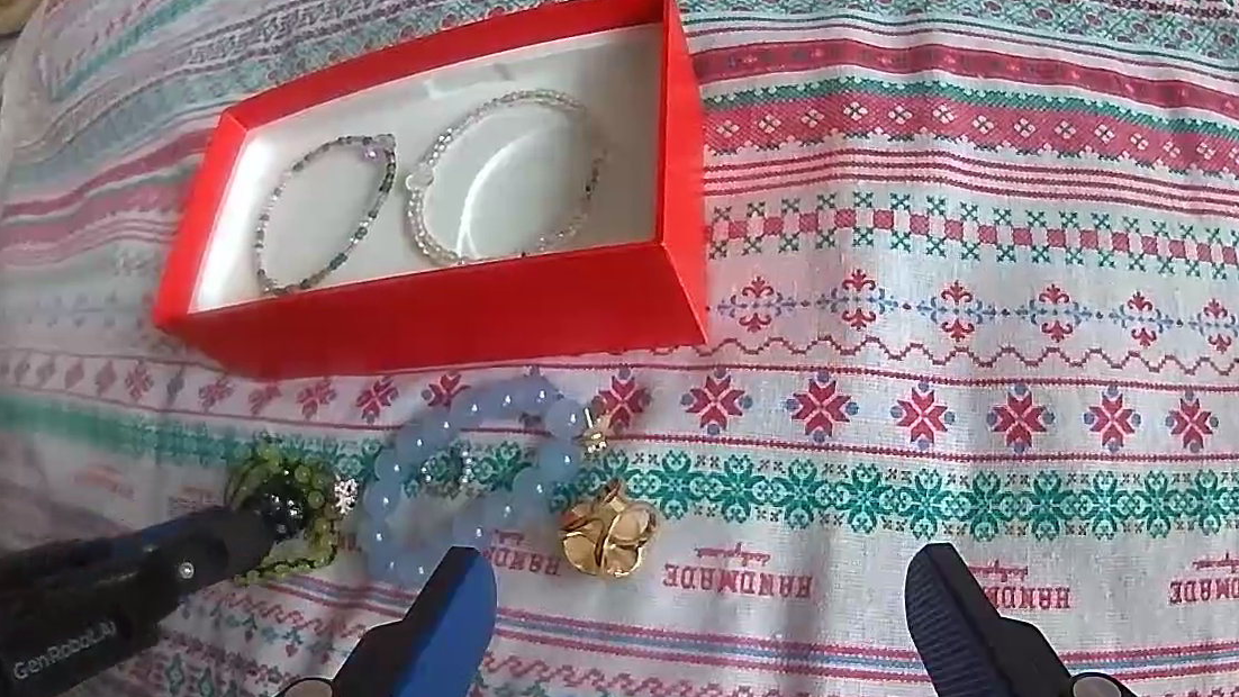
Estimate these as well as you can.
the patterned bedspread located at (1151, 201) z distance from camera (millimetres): 188
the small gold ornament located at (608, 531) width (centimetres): 2.4
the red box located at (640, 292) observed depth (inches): 6.7
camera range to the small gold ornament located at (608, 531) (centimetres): 18.4
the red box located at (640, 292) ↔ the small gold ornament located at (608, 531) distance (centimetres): 6.5
